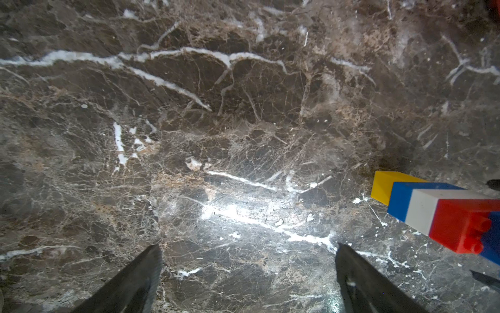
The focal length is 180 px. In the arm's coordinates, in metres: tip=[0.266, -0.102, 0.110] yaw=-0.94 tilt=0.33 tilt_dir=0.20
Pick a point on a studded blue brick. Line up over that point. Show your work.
Studded blue brick: at (401, 191)
Spot straight below the gripper: (234, 189)
Error right in the picture ≈ 0.159 m
Error up in the picture ≈ 0.005 m
Picture right, in the arm's axes = (cos(yaw), sin(yaw)) = (cos(-0.94), sin(-0.94)) = (0.590, -0.808)
Picture up, in the arm's axes = (-sin(yaw), cos(yaw)) = (0.808, 0.590)
Move = error right · picture right + error up · picture up = 0.159 · (0.590, -0.808) + 0.005 · (0.808, 0.590) = (0.098, -0.126) m
New position = tip + move = (0.266, -0.102) + (0.098, -0.126) = (0.364, -0.228) m
Length of the move = √(0.098² + (-0.126)²) = 0.160 m
Lined up before moving (within 0.02 m)? 0.160 ≥ 0.02, so no
